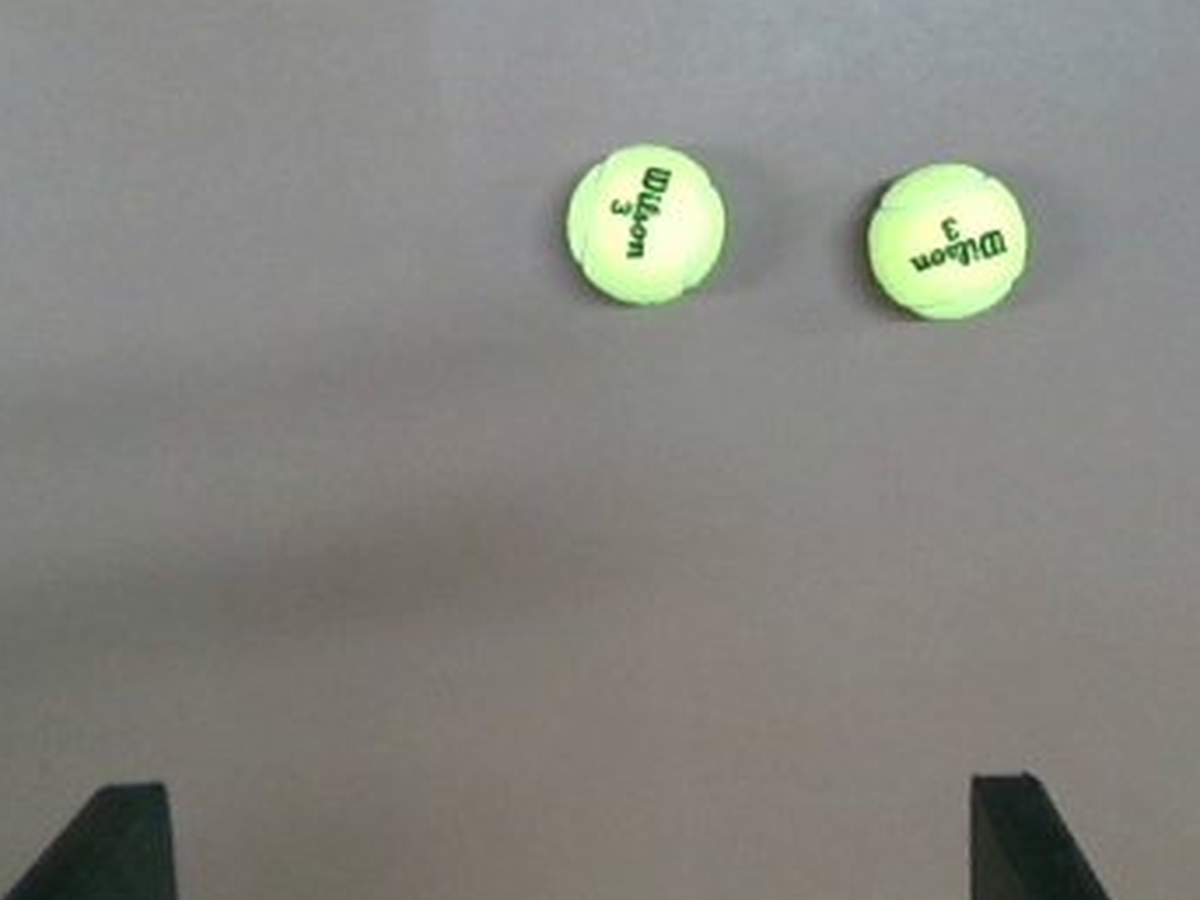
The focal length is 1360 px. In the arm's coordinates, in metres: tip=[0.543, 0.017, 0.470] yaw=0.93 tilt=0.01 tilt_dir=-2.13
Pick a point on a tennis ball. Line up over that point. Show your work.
Tennis ball: pixel (641, 208)
Going straight down, the gripper lands at: (638, 319)
Offset right in the picture ≈ 0.003 m
Offset up in the picture ≈ 0.055 m
Picture right, in the arm's axes = (cos(yaw), sin(yaw)) = (cos(0.93), sin(0.93)) = (0.598, 0.802)
Picture up, in the arm's axes = (-sin(yaw), cos(yaw)) = (-0.802, 0.598)
Move = offset right × picture right + offset up × picture up = 0.003 × (0.598, 0.802) + 0.055 × (-0.802, 0.598) = (-0.042, 0.035) m
Target = tip + move = (0.543, 0.017) + (-0.042, 0.035) = (0.501, 0.052) m
Distance to move = √((-0.042)² + 0.035²) = 0.055 m
Lined up before moving (within 0.02 m)? 0.055 ≥ 0.02, so no
